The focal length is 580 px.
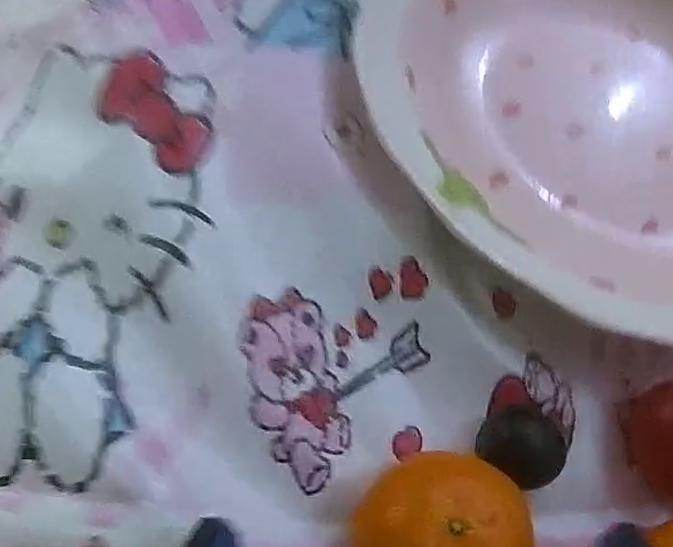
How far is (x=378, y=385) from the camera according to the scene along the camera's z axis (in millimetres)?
152

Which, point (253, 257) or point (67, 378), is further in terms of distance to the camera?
point (253, 257)

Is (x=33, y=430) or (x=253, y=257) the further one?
(x=253, y=257)

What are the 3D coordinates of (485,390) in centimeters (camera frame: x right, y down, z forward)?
(4.1, 3.2, 15.3)

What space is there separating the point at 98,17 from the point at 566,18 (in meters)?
0.182

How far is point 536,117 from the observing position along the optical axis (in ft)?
0.652

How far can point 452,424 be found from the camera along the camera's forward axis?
150 millimetres

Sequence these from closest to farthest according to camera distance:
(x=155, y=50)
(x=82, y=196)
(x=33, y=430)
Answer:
(x=33, y=430) → (x=82, y=196) → (x=155, y=50)

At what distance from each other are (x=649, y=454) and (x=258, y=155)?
0.469 feet

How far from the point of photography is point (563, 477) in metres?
0.147

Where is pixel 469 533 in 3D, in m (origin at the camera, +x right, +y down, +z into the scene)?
(0.028, 0.055, 0.113)

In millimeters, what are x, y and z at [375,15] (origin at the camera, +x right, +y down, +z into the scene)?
(11, -88, 184)

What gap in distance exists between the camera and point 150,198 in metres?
0.158

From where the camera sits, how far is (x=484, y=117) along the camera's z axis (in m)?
0.197

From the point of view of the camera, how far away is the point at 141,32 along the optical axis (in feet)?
0.588

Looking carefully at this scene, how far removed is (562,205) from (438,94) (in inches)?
2.23

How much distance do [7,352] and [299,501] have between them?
3.48 inches

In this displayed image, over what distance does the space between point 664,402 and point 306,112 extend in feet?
0.453

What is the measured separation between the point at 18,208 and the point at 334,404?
11.0 centimetres

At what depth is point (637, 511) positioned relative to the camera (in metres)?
0.144

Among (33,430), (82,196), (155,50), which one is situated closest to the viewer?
(33,430)

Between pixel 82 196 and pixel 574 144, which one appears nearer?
pixel 82 196

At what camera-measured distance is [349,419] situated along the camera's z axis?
14.8 cm
